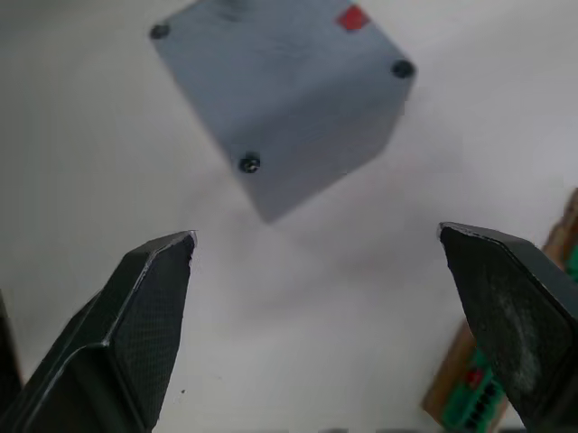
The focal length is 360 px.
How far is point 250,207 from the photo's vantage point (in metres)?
0.17

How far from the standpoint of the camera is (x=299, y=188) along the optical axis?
0.485 feet

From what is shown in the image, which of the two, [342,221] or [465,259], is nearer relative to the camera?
[465,259]

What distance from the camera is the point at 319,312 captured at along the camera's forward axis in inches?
5.91

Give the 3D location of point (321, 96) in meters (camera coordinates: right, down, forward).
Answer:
(0.012, -0.040, 0.122)

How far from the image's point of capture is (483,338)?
0.264ft

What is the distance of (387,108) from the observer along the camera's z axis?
0.13 metres

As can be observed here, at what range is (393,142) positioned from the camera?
0.17 metres

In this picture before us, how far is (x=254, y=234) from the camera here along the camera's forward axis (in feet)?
0.53

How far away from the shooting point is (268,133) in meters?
0.12

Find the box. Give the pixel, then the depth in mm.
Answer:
[280,86], 122 mm

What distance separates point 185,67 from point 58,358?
102 mm

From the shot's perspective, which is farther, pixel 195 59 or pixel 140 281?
pixel 195 59

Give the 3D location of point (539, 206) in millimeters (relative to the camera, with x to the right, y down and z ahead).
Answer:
(114, -4, 161)

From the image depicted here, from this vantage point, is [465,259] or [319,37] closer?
[465,259]

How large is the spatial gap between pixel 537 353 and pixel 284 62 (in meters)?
0.11

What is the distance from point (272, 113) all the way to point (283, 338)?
0.09 meters
